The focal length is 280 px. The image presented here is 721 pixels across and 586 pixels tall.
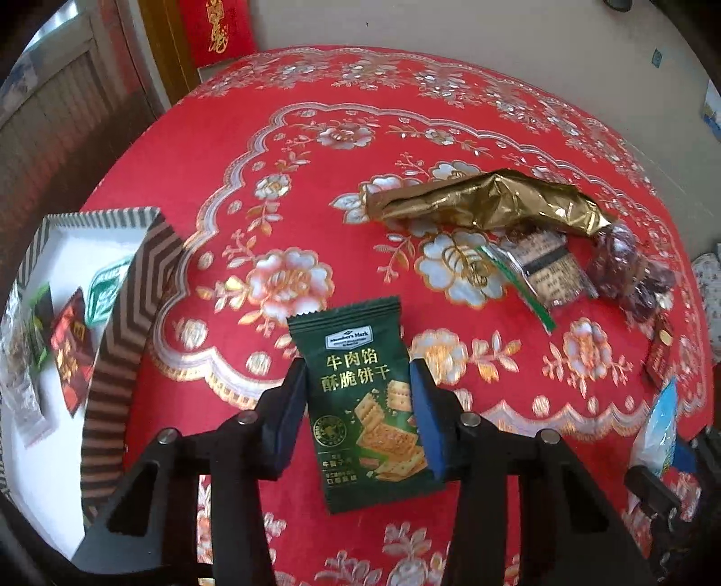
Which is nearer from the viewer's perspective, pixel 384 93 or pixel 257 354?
pixel 257 354

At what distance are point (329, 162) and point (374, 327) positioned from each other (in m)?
0.14

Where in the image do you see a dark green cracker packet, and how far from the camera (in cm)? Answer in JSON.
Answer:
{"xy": [367, 406], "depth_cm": 10.8}

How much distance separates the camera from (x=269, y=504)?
10.0cm

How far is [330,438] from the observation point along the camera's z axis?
0.345 ft

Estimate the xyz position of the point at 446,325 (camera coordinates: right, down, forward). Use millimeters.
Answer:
(47, 14, 140)

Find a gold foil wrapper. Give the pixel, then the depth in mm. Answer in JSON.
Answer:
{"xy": [487, 203], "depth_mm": 147}

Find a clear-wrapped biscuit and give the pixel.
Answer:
[550, 271]

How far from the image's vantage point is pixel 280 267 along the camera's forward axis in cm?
15.3

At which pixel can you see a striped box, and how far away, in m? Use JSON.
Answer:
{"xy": [122, 325], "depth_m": 0.107}

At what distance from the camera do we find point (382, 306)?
12.6cm

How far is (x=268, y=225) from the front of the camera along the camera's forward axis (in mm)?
165

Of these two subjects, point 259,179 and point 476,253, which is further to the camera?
point 259,179

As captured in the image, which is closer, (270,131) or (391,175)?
(391,175)

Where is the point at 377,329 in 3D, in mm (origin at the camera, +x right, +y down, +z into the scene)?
(9, 14, 121)

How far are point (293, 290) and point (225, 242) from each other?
0.198 feet

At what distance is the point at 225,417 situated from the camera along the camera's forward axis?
0.12m

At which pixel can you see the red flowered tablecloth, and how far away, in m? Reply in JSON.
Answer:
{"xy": [406, 135], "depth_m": 0.212}

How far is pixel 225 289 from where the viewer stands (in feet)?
0.48

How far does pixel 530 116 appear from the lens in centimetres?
26.5

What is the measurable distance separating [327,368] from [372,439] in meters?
0.04

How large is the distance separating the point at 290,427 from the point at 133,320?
0.11 metres
